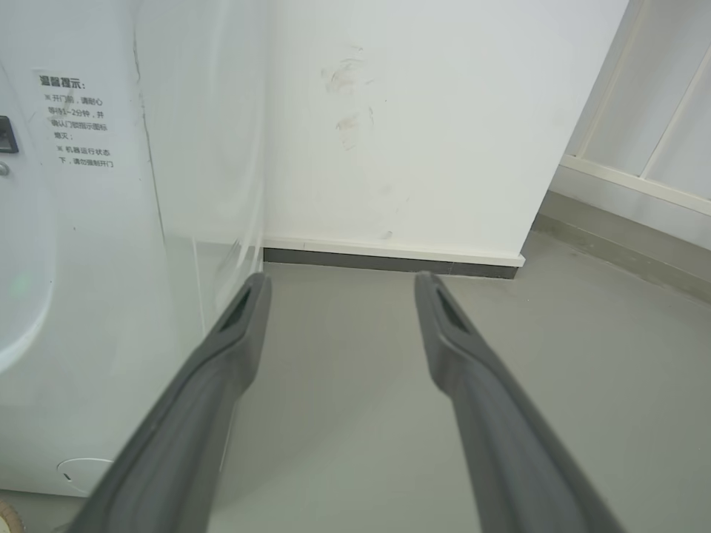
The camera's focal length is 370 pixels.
**Question:** Find the depth of the white wall @ 421,111. I need it in m. Roughly is fine.
**Answer:** Seen from the camera, the white wall @ 421,111 lies at a depth of 0.81 metres.

**Question:** Tell me if pixel 329,323 is nearer to the camera than 1.5 metres. (Y/N)
**Answer:** Y

**Question:** Need depth of pixel 462,152 from the camera. I need it in m. Roughly is fine.
**Answer:** The distance from the camera to pixel 462,152 is 0.86 metres.

**Question:** Work out how far pixel 592,148 is from the camera's viewpoint. I need it in m. Roughly is fine.
**Answer:** Pixel 592,148 appears at a camera distance of 1.36 metres.

**Question:** What depth would a depth sensor at the camera report for pixel 36,284, in m? Roughly is fine.
**Answer:** Pixel 36,284 has a depth from the camera of 0.26 metres.

**Question:** Please report the distance between the lens and pixel 561,72. I need it in m. Roughly is fine.
**Answer:** In this image, the depth of pixel 561,72 is roughly 0.78 metres.

**Question:** Is pixel 232,243 further back in the scene than pixel 342,212? (Y/N)
**Answer:** N

